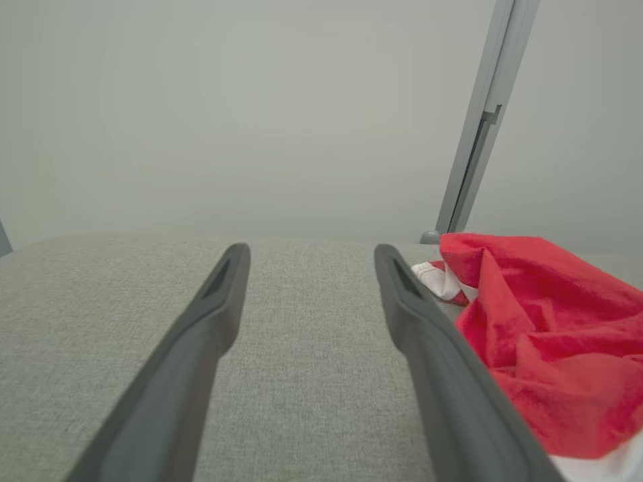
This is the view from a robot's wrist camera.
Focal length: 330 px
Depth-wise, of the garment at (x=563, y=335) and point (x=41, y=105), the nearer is the garment at (x=563, y=335).
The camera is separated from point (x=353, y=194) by 0.675 meters.
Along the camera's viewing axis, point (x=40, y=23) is 0.530 meters out.
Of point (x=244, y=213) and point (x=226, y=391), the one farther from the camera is point (x=244, y=213).
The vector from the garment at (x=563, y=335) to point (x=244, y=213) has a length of 0.592 meters.
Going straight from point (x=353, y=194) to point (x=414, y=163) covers 0.132 meters.
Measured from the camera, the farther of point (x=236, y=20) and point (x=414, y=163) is point (x=414, y=163).
